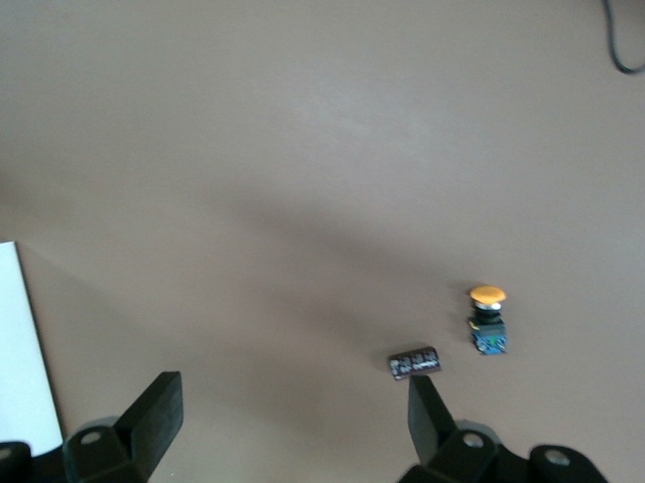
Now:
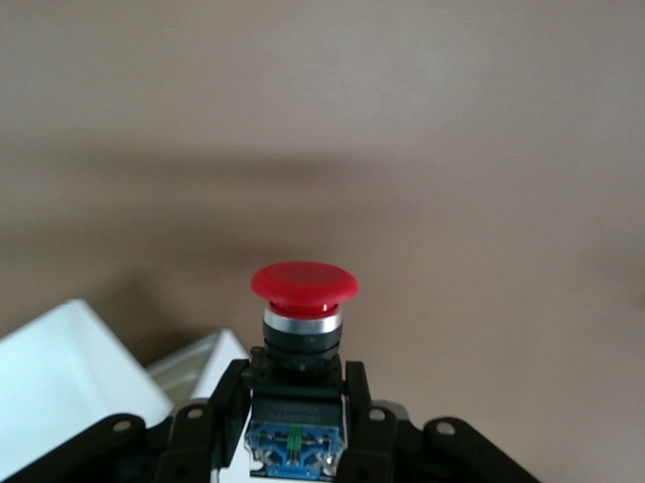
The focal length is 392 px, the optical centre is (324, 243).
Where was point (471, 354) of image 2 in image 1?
[212, 351]
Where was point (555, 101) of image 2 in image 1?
[328, 152]
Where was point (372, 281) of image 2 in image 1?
[144, 248]
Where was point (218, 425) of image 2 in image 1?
on the gripper
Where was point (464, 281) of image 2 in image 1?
[220, 279]
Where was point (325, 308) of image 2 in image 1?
moved
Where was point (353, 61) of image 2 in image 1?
[176, 60]
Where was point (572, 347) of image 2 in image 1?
[302, 380]
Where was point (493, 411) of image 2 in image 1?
[220, 415]
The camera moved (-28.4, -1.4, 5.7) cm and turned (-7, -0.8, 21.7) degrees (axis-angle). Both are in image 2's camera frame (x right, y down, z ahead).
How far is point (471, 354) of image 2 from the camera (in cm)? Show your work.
Same point in image 1: (212, 351)
Lens distortion: small
With the camera's turn undone = (212, 351) rotated by (7, 0.8, -21.7) degrees = (259, 333)
Parallax in x = 259 - 471 = -212 px
Pixels from centre = 259 - 324 = -65 px
Depth = (focal length * move right - pixels from centre * move ahead) / parallax = (392 * (-28.4) - (-65) * 5.7) / (-212) = (-11132.8 - (-370.5)) / (-212) = -10762.3 / (-212) = 50.8 cm
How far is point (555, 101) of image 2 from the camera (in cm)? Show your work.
Same point in image 1: (328, 152)
Lens distortion: small
With the camera's turn undone = (328, 152) rotated by (7, 0.8, -21.7) degrees = (289, 105)
Parallax in x = 289 - 555 = -266 px
Pixels from centre = 289 - 324 = -35 px
Depth = (focal length * move right - pixels from centre * move ahead) / parallax = (392 * (-28.4) - (-35) * 5.7) / (-266) = (-11132.8 - (-199.5)) / (-266) = -10933.3 / (-266) = 41.1 cm
